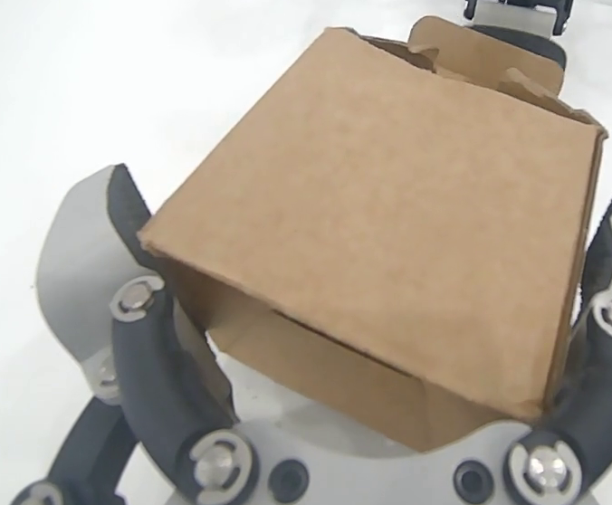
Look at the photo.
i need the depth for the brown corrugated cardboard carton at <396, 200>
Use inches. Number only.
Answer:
3.8
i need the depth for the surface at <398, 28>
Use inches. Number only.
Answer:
8.9
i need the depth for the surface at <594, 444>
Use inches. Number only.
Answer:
2.5
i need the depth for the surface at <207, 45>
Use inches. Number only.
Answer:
9.1
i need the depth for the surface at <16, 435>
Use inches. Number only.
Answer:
6.4
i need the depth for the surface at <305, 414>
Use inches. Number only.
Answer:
6.2
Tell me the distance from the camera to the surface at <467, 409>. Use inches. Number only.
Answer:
3.4
